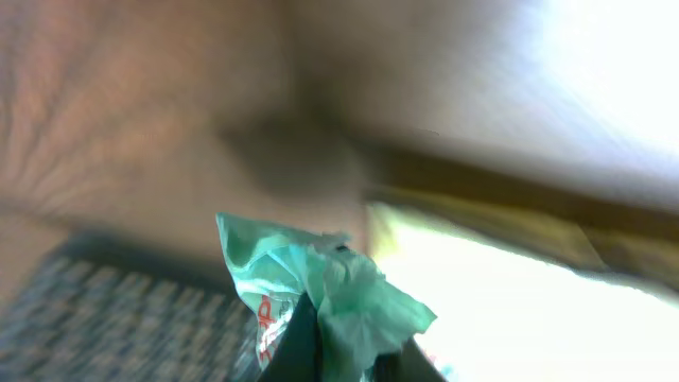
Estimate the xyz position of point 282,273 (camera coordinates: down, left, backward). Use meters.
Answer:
(0.025, 0.016, -0.104)

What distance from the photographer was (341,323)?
72 millimetres

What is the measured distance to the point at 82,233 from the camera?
40.9 centimetres

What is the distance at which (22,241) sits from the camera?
432 mm

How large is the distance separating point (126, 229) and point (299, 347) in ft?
1.038

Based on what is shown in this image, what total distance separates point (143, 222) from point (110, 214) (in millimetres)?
31

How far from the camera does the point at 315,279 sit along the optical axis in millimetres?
79

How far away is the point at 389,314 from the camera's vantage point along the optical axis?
71mm

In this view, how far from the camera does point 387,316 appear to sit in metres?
0.071

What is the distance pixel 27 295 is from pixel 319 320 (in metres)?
0.452

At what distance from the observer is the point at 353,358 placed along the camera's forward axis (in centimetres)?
6.3

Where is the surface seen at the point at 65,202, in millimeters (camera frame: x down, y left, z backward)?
(10, 216, -271)

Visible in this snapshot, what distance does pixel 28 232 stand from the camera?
421 mm

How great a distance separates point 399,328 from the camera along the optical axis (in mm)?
68

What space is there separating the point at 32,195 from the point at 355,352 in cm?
34.1

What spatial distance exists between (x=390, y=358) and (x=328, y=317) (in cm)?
1.8

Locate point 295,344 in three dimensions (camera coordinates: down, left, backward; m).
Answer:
(0.028, 0.007, -0.062)

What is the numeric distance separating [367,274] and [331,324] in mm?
14
